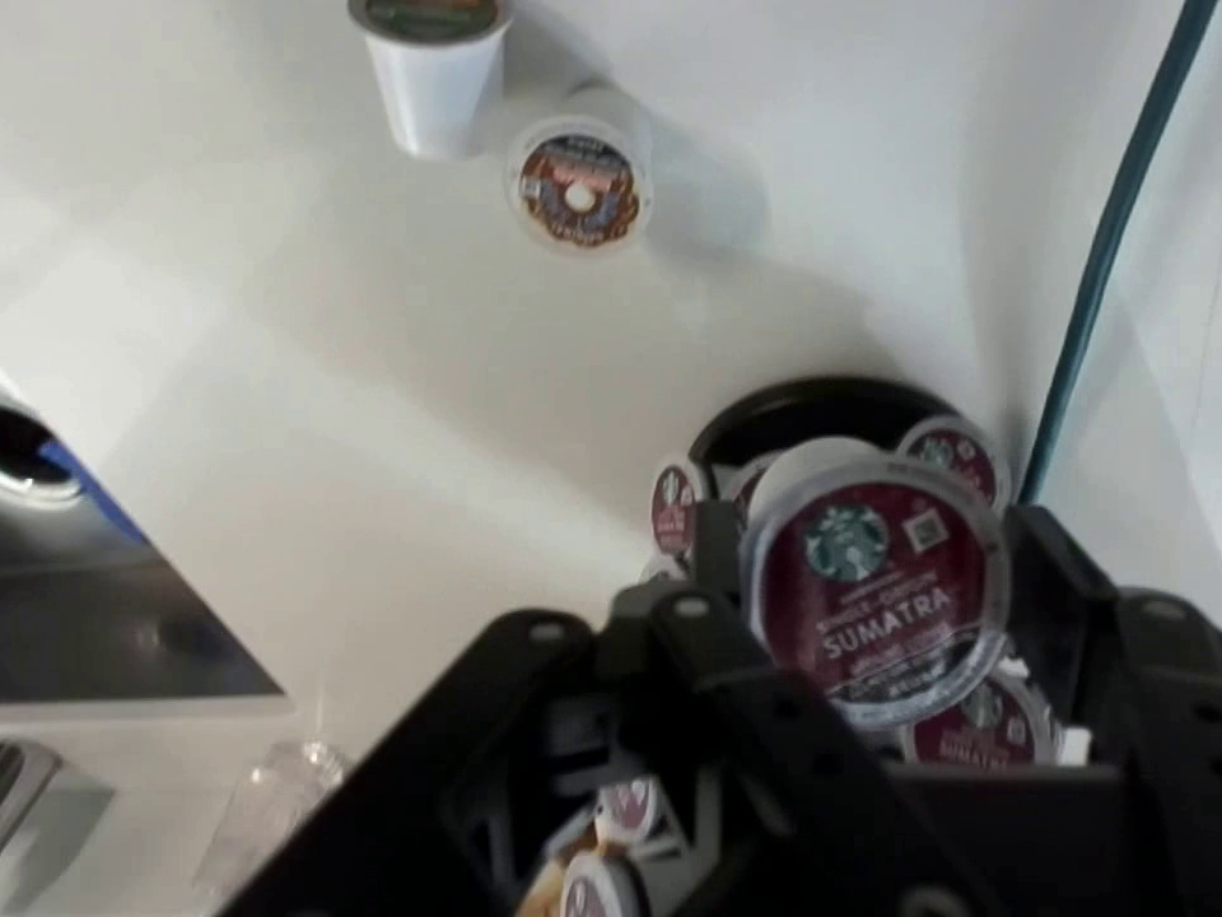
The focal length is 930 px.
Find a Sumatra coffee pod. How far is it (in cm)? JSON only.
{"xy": [875, 555], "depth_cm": 16.6}
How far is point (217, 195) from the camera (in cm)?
37.9
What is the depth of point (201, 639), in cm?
78.7
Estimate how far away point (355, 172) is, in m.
0.367
